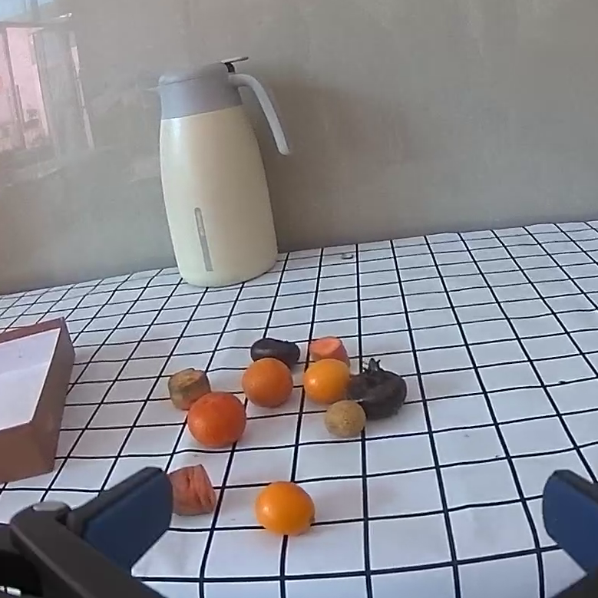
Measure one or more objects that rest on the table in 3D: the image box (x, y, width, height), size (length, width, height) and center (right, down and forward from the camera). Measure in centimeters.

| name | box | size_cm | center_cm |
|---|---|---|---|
| orange fruit | [254, 481, 61, 55] | [3.4, 2.1, 2.6] | [-0.9, 12.2, 31.1] |

